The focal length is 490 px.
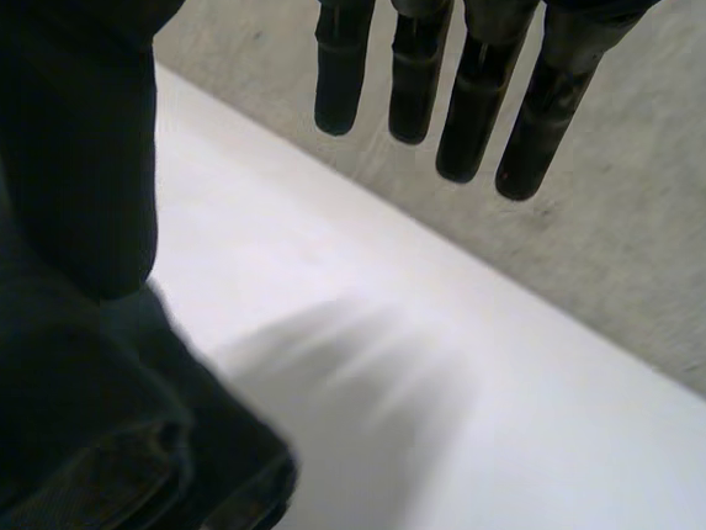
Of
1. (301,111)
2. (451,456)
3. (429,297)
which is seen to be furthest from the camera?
(301,111)

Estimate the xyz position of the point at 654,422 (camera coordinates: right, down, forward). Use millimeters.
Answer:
(246, 128, 403)

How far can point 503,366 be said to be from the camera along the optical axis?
15.06 inches

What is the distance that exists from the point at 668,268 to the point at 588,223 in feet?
0.260

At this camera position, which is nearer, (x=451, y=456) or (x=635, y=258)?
(x=451, y=456)

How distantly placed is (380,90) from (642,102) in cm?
26.2

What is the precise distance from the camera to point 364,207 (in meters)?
0.524

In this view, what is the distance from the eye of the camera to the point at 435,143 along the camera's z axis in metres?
0.540

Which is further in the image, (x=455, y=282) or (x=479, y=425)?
(x=455, y=282)

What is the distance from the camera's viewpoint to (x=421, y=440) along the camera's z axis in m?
0.301

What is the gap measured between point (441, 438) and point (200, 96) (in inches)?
20.74

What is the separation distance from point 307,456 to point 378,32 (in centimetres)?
46.9

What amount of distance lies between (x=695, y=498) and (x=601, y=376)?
0.349ft

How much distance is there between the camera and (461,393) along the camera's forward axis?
0.343m

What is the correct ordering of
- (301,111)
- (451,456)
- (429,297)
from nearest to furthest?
(451,456) → (429,297) → (301,111)

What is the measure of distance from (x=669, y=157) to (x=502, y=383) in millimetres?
265

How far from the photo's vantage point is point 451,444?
12.09 inches

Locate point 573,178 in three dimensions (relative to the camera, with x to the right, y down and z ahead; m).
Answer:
(0.215, -0.085, 0.482)

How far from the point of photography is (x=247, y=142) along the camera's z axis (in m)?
0.550

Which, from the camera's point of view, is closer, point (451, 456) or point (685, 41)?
point (451, 456)

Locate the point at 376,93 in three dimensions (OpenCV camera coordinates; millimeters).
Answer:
(27, -199, 562)

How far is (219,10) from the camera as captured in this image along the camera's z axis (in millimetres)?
644

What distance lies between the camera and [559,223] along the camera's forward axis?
49.5 cm
